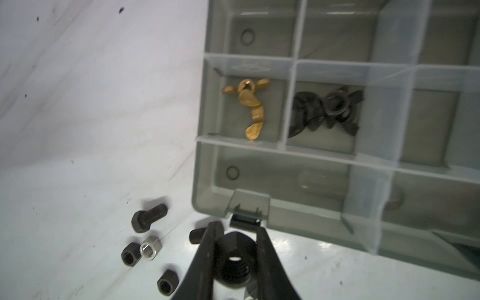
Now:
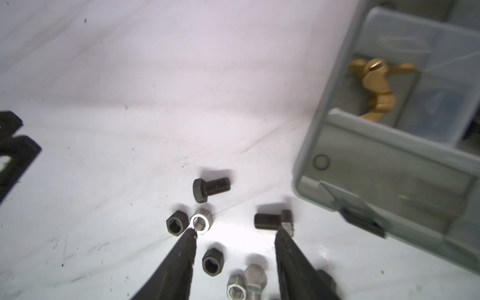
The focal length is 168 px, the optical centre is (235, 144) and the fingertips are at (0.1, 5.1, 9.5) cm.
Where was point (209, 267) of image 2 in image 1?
[164, 288]
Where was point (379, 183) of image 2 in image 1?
[281, 180]
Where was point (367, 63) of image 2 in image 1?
[239, 85]
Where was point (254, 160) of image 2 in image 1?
[181, 183]
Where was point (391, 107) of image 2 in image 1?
[263, 117]
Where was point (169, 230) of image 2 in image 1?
[125, 263]
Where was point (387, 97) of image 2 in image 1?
[258, 110]
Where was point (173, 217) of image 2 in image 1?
[126, 250]
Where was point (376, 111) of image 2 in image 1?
[256, 122]
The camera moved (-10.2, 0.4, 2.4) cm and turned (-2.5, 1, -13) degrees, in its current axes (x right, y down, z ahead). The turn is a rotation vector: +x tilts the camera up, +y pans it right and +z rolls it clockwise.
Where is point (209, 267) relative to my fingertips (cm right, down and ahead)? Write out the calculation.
Match in image 1: (164, 288)
Lens distortion: small
Without the rotation = (164, 288) rotated by (2.5, -1, 13) degrees = (134, 258)
Disparity in x = 134 - 209 = -75 px
Pixels from centre = 134 - 235 = -101 px
Depth = (focal length · move right - pixels from centre · move ahead) / disparity = (168 · (-10.2) - (-101) · 2.4) / (-75) = (-1713.6 - (-242.4)) / (-75) = -1471.2 / (-75) = 19.6 cm
Right of the camera ≈ -2.9 cm
Down from the camera ≈ 13.4 cm
Offset = (right, down, depth) - fingertips = (-2.9, 13.4, 19.6) - (0.1, 5.1, 9.5) = (-3.0, 8.3, 10.1) cm
Between the fingers? no
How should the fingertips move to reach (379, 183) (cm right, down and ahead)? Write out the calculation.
Match in image 1: (281, 180)
Lens distortion: small
Without the rotation = (281, 180) rotated by (2.5, -1, 13) degrees = (269, 181)
Disparity in x = 269 - 379 = -110 px
Pixels from centre = 269 - 235 = 34 px
Depth = (focal length · move right - pixels from centre · move ahead) / disparity = (168 · (-10.2) - 34 · 2.4) / (-110) = (-1713.6 - 81.6) / (-110) = -1795.2 / (-110) = 16.3 cm
Right of the camera ≈ 14.0 cm
Down from the camera ≈ 3.5 cm
Offset = (right, down, depth) - fingertips = (14.0, 3.5, 16.3) - (0.1, 5.1, 9.5) = (13.9, -1.6, 6.8) cm
Between the fingers? no
